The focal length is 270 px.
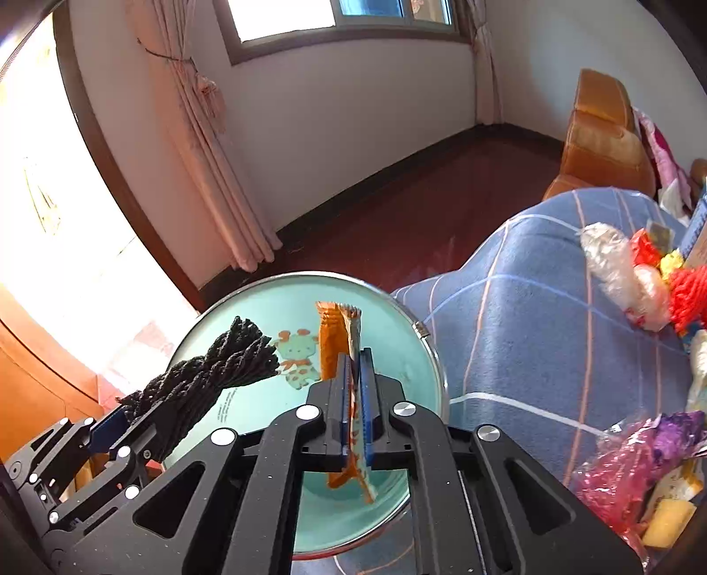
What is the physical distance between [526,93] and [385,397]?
2614 mm

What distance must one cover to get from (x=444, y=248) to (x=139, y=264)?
6.409 feet

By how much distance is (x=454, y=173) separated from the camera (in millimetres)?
1549

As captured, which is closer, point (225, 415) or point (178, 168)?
point (225, 415)

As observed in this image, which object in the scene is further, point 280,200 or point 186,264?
point 280,200

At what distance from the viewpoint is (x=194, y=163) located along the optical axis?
679 mm

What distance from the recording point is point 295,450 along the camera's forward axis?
0.062 m

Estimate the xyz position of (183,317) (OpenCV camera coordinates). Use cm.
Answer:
(-76.4, 12.7, 108.8)

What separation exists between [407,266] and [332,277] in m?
0.900

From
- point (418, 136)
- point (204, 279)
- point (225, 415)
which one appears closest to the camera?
point (225, 415)

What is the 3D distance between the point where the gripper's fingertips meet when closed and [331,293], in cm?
10.9

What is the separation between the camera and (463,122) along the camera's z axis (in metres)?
1.706

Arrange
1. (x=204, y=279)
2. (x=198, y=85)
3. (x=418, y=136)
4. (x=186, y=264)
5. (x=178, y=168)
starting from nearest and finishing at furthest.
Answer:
(x=198, y=85), (x=178, y=168), (x=186, y=264), (x=204, y=279), (x=418, y=136)

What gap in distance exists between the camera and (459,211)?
128.1cm

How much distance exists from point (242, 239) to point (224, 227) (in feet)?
0.285

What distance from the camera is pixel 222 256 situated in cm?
101.9

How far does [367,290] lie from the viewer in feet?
0.685

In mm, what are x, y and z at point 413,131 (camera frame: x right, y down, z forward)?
(386, -962, 1422)

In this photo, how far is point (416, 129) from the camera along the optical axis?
4.700 ft

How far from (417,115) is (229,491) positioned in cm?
178.4

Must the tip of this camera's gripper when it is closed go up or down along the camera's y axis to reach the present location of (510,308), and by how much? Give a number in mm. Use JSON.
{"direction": "up", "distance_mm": 25}

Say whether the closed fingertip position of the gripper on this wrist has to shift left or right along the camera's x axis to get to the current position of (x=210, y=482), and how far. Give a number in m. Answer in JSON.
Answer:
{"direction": "left", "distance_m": 0.034}

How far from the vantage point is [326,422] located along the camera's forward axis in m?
0.077

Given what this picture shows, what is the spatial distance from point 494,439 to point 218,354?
6.48 inches

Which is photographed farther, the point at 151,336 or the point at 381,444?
the point at 151,336

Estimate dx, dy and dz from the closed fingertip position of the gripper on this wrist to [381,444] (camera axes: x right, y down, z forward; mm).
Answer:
(8, 7, -62)

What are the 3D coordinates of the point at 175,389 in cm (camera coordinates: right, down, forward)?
(-10.6, 6.0, 13.3)
